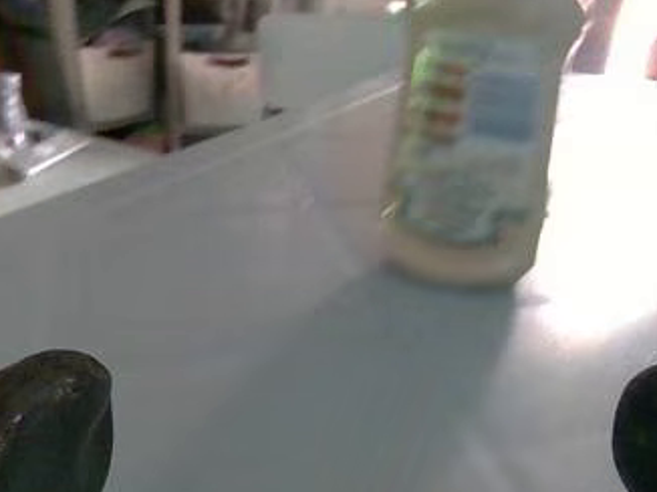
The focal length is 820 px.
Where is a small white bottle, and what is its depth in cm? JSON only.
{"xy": [496, 15], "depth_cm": 25.6}
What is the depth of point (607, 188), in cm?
42.3
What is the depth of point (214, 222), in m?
0.34
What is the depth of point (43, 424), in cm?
8.1
